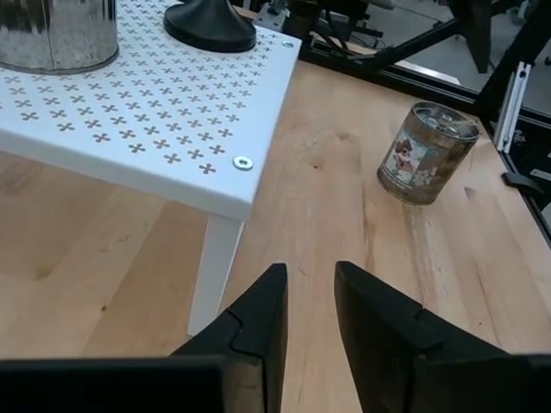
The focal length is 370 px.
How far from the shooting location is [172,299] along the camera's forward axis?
0.262m

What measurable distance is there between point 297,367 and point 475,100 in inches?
24.35

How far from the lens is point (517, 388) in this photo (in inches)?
1.44

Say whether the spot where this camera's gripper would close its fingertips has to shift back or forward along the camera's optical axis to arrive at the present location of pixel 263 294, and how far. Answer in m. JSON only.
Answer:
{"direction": "back", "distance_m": 0.027}

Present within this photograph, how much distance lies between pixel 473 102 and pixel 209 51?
22.80 inches

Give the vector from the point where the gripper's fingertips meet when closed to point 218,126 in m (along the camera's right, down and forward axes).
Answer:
(-0.038, -0.061, 0.079)

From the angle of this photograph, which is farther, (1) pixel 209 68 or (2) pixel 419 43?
(2) pixel 419 43

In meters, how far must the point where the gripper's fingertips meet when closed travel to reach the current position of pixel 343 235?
0.253

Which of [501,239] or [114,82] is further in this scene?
[501,239]

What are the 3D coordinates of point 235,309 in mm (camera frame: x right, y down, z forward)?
(-8, 21, 75)

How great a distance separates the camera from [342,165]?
1.450 ft

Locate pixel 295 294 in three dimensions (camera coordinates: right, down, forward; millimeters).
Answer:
(16, 69, 293)

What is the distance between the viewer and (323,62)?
2.125ft

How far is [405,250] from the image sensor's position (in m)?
0.362

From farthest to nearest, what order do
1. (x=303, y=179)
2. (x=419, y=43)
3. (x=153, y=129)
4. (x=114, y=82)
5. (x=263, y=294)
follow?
(x=419, y=43)
(x=303, y=179)
(x=114, y=82)
(x=153, y=129)
(x=263, y=294)

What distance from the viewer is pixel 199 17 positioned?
255 mm

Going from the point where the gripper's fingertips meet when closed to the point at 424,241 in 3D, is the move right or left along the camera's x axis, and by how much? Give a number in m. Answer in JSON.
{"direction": "right", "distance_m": 0.142}

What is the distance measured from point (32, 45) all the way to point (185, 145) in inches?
3.50

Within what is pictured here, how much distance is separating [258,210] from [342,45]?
18.09 inches

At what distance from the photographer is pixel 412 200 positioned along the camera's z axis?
0.420 metres

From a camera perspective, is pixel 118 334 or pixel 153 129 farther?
pixel 118 334

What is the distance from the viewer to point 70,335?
8.97 inches

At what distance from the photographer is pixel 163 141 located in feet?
0.554

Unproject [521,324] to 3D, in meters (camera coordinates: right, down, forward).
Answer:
(0.222, 0.106, 0.331)

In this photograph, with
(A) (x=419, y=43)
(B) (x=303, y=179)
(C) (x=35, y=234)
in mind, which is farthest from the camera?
(A) (x=419, y=43)

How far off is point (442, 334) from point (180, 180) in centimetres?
11.8

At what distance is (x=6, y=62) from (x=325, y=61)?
0.547 meters
